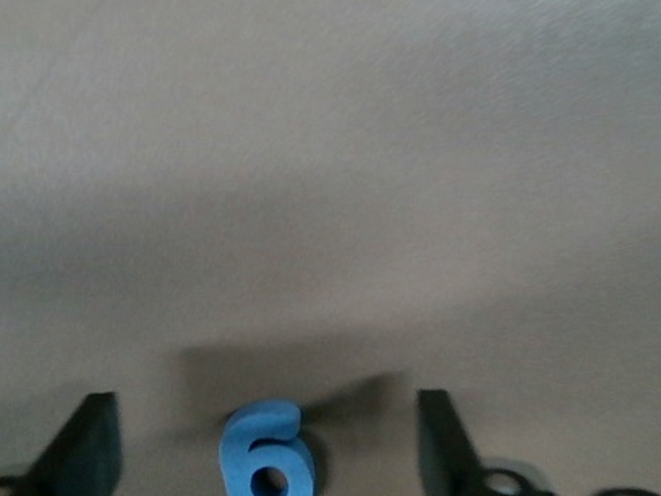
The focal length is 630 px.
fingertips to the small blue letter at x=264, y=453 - 1.3 cm
